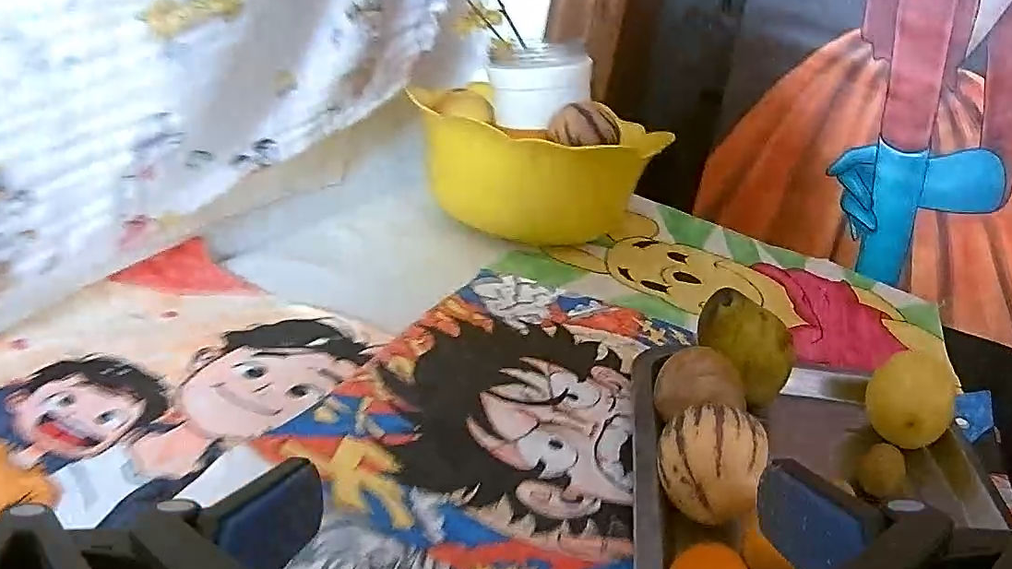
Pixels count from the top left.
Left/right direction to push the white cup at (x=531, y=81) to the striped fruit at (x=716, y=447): right.
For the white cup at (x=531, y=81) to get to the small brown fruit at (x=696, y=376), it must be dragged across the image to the right.
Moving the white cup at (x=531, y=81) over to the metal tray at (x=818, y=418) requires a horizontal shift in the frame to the right.
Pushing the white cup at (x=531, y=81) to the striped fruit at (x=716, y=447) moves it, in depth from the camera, closer
